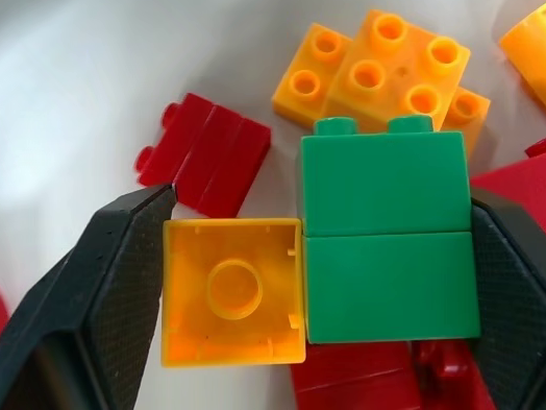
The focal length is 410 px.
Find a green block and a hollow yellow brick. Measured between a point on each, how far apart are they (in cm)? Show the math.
Green block: at (386, 243), depth ≈ 8.1 cm
Hollow yellow brick: at (229, 290), depth ≈ 8.7 cm
Offset in the image plane ≈ 3.3 cm
Depth offset = 8.7 - 8.1 = 0.6 cm
Total distance = sqrt(offset in the image plane^2 + depth offset^2) = sqrt(3.3^2 + 0.6^2) = 3.4 cm
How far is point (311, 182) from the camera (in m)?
0.084
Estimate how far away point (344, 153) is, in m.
0.084
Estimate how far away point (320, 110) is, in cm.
12.6
